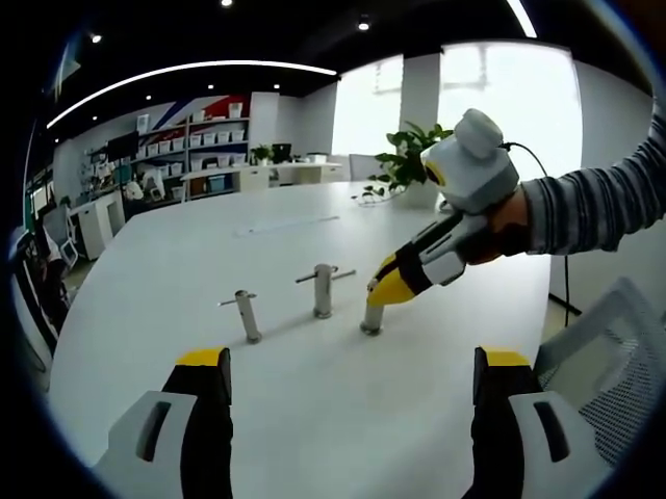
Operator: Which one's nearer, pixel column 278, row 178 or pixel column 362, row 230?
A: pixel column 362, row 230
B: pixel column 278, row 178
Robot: A
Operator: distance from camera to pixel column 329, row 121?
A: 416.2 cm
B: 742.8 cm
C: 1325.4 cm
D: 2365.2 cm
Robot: A
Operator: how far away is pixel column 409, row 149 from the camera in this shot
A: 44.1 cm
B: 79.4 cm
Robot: B
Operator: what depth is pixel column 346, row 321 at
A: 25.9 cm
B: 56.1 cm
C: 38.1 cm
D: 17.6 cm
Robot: A
